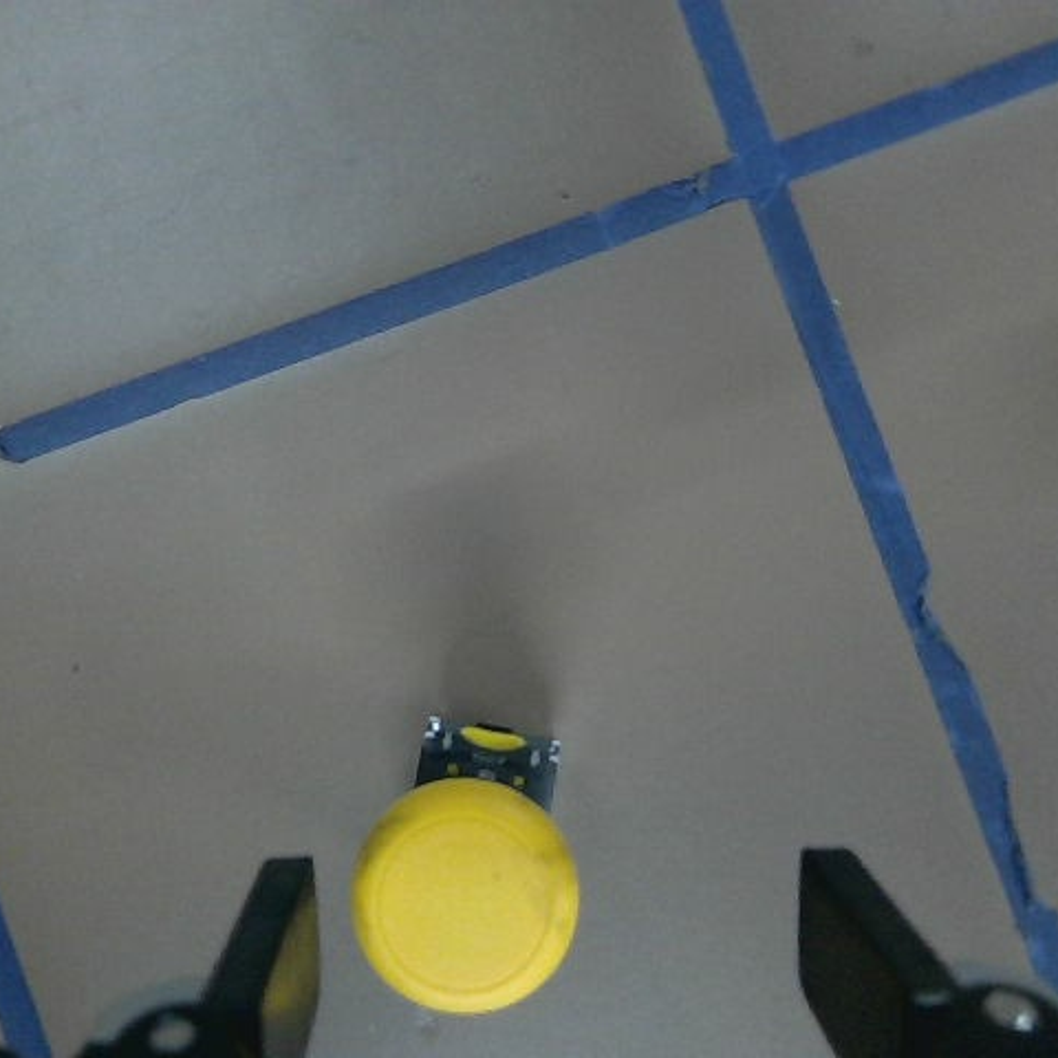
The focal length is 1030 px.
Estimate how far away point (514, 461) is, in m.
0.25
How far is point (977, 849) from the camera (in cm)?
24.0
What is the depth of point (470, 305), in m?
0.25
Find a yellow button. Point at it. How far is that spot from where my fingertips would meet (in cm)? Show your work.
Where the fingertips would meet: pixel (553, 898), depth ≈ 16.0 cm
Yellow button: pixel (466, 871), depth ≈ 16.9 cm
Ahead = object depth − fingertip depth = 16.9 − 16.0 = 0.9 cm
Right of the fingertips ≈ -1.4 cm
Down from the fingertips ≈ -0.1 cm
Total distance = √(ahead² + right² + down²) = √(0.9² + (-1.4)² + (-0.1)²) = 1.7 cm
